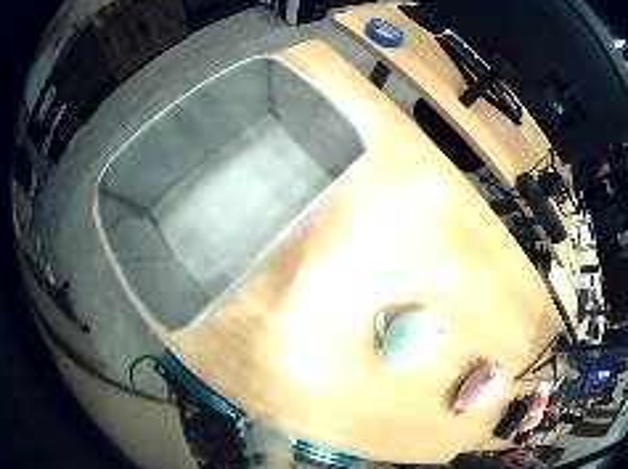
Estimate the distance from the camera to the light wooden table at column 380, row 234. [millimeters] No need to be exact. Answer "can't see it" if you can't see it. 388
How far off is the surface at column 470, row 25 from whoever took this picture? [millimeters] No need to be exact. 215
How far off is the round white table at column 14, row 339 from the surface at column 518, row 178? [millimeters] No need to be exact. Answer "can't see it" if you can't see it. can't see it
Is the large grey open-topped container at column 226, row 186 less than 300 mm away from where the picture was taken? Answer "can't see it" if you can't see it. no
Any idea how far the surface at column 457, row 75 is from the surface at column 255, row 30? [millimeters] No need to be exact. 1871
